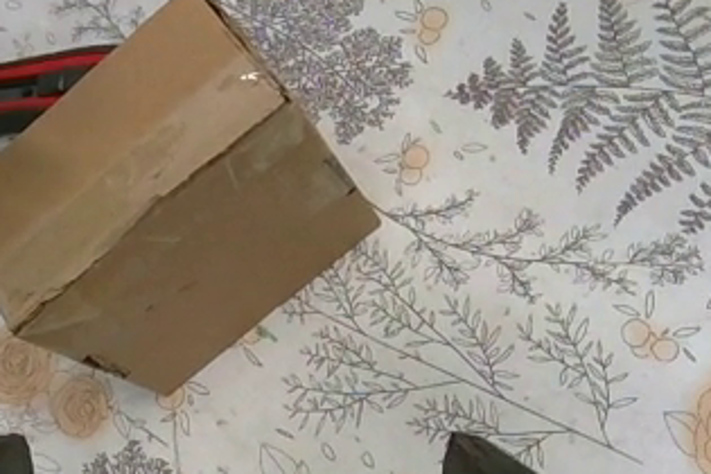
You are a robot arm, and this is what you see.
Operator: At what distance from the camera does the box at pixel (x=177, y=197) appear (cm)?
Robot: 26.0
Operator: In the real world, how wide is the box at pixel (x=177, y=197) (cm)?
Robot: 10.6
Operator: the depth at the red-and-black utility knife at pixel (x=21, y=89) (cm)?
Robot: 41.4
